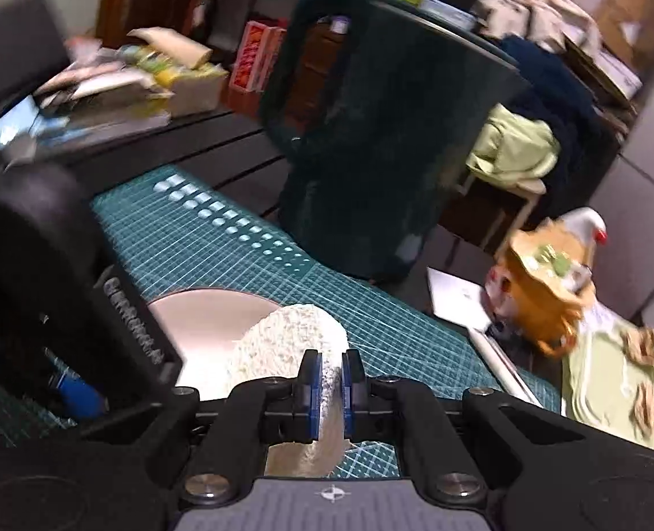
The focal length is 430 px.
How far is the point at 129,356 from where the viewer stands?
4.84 inches

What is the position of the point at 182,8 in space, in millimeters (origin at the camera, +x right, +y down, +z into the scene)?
(-803, -1414, 1949)

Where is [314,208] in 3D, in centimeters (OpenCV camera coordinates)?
(-1.1, -5.0, 37.5)

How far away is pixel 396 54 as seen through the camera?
0.291 meters

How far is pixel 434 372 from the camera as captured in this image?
32.5 cm

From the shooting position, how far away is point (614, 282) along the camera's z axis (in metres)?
1.588

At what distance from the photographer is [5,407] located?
17.1 cm

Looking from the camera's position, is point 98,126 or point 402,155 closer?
point 402,155

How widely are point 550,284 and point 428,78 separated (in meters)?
0.214

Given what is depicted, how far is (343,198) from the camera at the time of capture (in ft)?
1.176

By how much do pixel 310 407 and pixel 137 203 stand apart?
319mm

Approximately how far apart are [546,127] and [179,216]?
1.179 m

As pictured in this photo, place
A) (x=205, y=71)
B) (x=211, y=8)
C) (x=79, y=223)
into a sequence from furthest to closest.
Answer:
(x=211, y=8)
(x=205, y=71)
(x=79, y=223)

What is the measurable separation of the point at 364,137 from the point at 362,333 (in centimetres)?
15.7

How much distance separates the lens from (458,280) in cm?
44.6

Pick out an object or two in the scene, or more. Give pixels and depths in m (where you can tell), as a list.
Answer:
- bowl [201,319]: 0.204 m
- white sponge [286,336]
- tall dark green jug [378,135]: 0.326 m

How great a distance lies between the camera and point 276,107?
384 millimetres

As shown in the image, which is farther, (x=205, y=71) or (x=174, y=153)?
(x=205, y=71)
